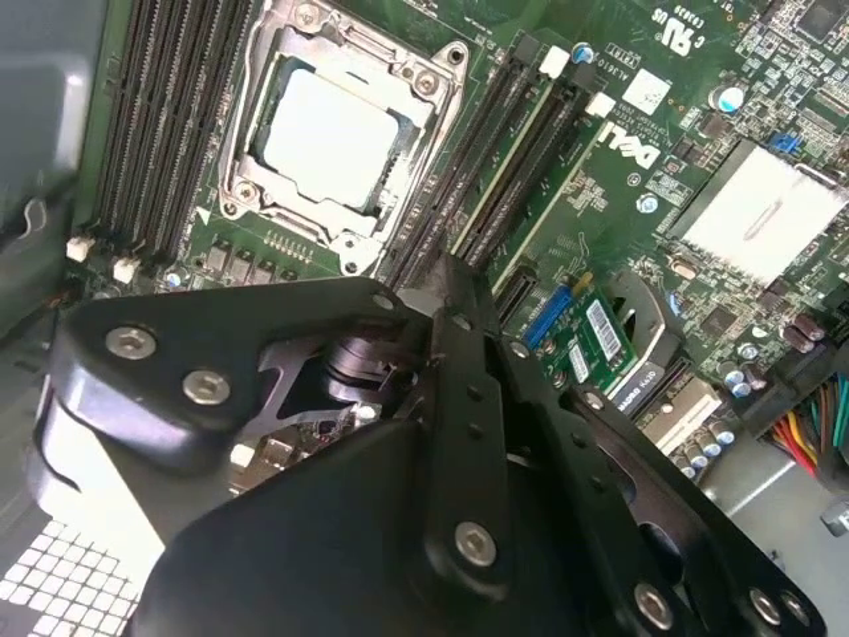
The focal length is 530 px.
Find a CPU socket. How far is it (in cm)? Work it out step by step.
Pixel: (342, 113)
Edge pixels: (232, 109), (427, 165)
Apparent size = √((427 − 232)² + (165 − 109)²) = 203 px
Actual size ≈ 7.7 cm
Depth = focal length × actual size ÷ apparent size = 530 × 7.7 ÷ 203 = 20.1 cm
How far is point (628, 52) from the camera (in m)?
0.18
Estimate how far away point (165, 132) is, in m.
0.20
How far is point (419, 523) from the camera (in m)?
0.07
